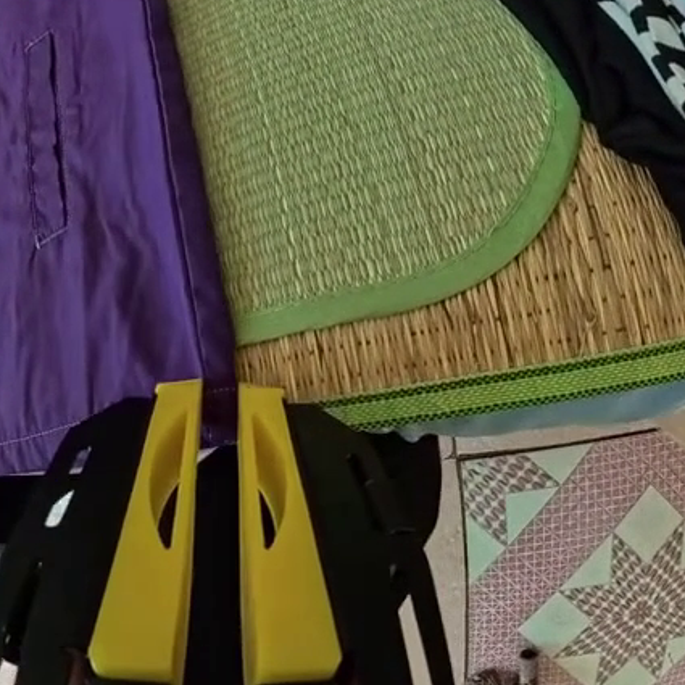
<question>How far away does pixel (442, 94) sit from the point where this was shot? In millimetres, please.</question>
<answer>Roughly 197 millimetres.</answer>
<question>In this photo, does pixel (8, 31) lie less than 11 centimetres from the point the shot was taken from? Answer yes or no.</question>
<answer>no</answer>
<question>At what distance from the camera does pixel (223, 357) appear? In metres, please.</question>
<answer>Pixel (223, 357) sits about 0.204 metres away.</answer>
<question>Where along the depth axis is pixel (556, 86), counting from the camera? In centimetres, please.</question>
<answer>Maybe 18.7 centimetres.</answer>
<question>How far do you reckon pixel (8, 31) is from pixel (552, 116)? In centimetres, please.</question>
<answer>38.7 centimetres</answer>
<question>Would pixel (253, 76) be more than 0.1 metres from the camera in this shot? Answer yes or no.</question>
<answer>yes</answer>
